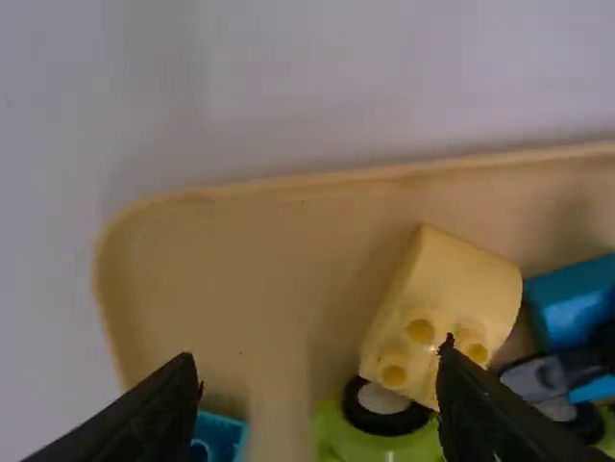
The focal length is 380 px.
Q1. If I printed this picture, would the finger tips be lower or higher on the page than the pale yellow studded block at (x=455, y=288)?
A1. lower

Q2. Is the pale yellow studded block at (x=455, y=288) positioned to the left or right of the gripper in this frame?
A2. right

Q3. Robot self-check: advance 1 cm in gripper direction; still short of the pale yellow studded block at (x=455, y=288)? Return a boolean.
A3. true

